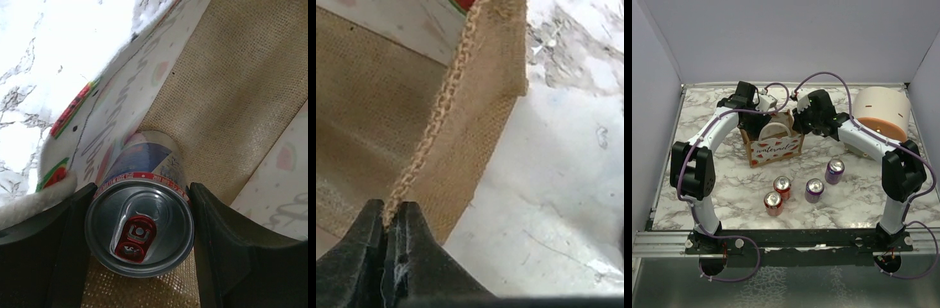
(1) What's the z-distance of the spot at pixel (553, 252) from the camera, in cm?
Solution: Measured from the camera, the spot at pixel (553, 252) is 27.7cm away.
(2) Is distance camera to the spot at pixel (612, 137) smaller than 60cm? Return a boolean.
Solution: true
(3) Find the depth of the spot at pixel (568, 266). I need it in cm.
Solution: The estimated depth of the spot at pixel (568, 266) from the camera is 27.7cm.
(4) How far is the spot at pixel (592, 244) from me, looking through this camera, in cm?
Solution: The distance from the camera to the spot at pixel (592, 244) is 27.8cm.
